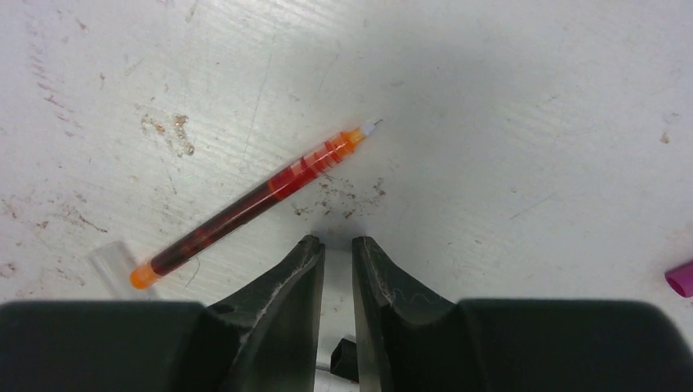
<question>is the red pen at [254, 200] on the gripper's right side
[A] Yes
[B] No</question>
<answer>B</answer>
